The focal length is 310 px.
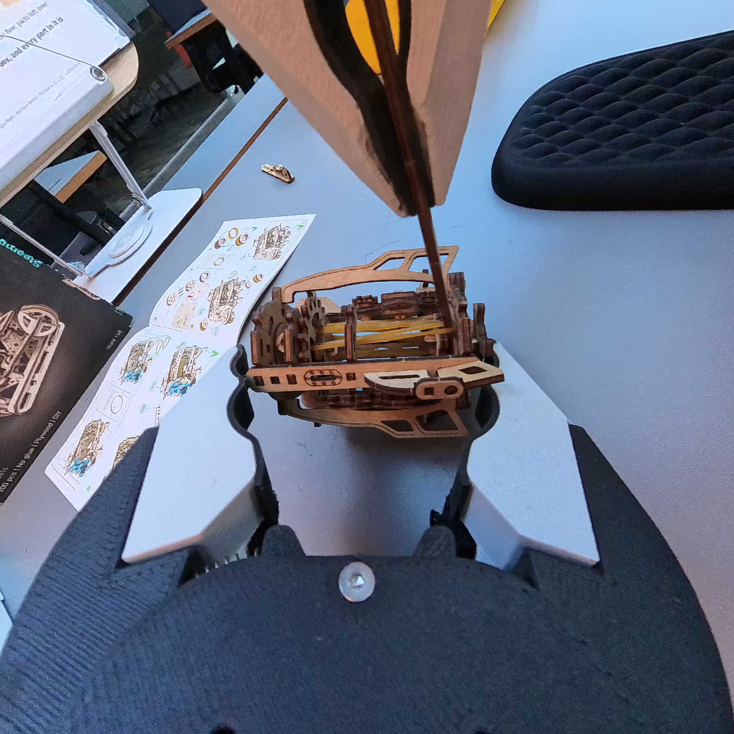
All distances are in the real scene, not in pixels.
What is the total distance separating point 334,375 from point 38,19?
0.488m

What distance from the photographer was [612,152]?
17.0 centimetres

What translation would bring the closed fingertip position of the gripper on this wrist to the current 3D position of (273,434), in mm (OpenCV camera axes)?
(-59, 57, 42)

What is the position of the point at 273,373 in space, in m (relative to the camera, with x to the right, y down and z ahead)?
(-0.033, 0.002, 0.109)

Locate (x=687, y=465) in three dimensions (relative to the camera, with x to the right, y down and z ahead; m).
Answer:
(0.120, 0.037, 0.115)

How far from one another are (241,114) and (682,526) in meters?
0.749

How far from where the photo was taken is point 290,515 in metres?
0.166

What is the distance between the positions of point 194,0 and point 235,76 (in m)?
0.620

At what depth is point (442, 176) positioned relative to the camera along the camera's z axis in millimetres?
73

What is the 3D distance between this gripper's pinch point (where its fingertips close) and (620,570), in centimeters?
11.9

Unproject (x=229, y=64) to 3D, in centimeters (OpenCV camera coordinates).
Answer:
(-89.8, -198.3, 201.8)

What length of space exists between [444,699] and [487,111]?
1.191 ft

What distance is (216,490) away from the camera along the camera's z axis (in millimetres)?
69

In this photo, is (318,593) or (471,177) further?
(471,177)

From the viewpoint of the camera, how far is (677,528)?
0.355 ft

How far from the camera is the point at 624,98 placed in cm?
18.8

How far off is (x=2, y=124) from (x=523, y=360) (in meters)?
0.486

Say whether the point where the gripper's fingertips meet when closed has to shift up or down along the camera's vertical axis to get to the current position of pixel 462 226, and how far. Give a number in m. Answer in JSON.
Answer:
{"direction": "up", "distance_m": 0.084}

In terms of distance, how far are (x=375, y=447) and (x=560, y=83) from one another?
0.916ft

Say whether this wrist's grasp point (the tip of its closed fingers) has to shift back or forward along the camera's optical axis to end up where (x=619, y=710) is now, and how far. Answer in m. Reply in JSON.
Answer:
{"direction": "back", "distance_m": 0.115}

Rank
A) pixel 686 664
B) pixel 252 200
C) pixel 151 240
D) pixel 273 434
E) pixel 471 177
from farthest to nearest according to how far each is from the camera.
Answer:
pixel 151 240 > pixel 252 200 > pixel 471 177 > pixel 273 434 > pixel 686 664

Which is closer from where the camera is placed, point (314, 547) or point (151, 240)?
point (314, 547)

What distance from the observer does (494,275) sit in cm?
18.7

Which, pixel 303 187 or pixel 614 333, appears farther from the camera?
pixel 303 187

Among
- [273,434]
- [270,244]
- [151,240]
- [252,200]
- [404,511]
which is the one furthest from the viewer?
[151,240]

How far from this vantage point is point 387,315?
0.420ft

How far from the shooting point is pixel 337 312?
0.493 ft
